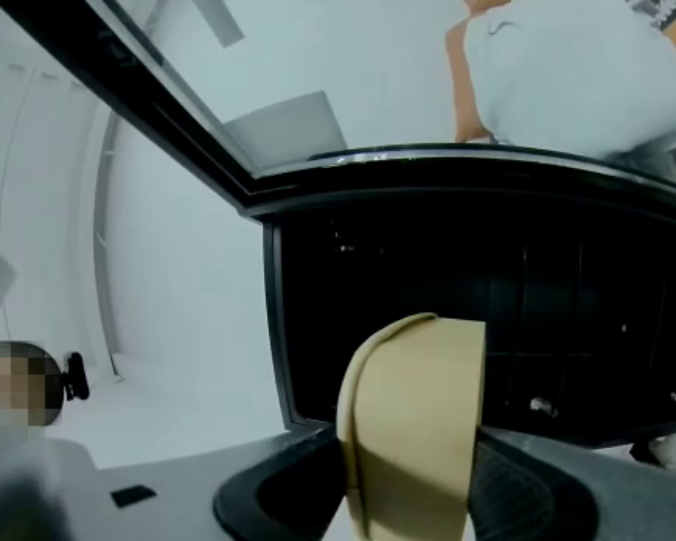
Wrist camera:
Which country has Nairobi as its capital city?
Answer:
Kenya
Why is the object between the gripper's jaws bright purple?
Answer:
It isn't purple; it's pale yellow.
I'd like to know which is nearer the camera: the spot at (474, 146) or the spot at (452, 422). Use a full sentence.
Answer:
Of the two, the spot at (474, 146) and the spot at (452, 422), the one nearest the camera is the spot at (452, 422).
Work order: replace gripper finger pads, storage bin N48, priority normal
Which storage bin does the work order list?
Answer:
The work order lists storage bin N48.
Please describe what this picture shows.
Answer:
A gripper holds a pale yellow, curved object in front of a dark, black-framed opening, with white surfaces around it and part of a person in a light-coloured top in view.
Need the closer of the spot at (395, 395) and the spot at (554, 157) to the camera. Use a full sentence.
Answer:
Between the spot at (395, 395) and the spot at (554, 157), the one that comes first in depth is the spot at (395, 395).
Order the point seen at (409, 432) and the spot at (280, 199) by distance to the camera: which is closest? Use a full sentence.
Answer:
Between the point seen at (409, 432) and the spot at (280, 199), the one closer to the camera is the point seen at (409, 432).
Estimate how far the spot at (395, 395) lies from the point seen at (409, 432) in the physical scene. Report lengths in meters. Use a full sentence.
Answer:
Measured in 3D, the distance from the point seen at (409, 432) to the spot at (395, 395) is 0.015 meters.
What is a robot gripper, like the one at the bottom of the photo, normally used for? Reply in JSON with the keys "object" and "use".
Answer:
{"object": "robot gripper", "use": "grasping and holding things"}
